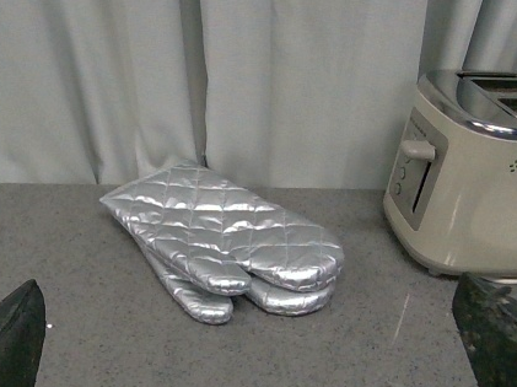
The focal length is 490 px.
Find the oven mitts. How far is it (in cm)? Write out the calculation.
Location: (222, 237)
Opposite edges: (105, 195), (322, 305)
Size in pixels = sqrt((322 - 105)^2 + (305 - 195)^2) = 243 px
Physical size: about 28.2 cm
Distance = focal length * physical size / size in pixels = 490 * 28.2 / 243 = 56.9 cm
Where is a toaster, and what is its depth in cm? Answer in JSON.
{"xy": [505, 195], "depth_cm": 46.4}
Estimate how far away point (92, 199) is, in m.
0.662
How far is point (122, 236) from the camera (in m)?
0.594
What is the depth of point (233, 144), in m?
0.647
